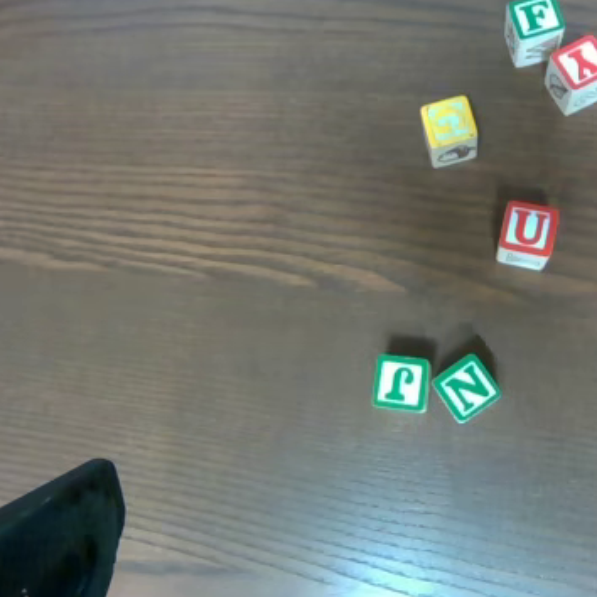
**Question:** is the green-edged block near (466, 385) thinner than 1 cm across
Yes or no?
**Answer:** no

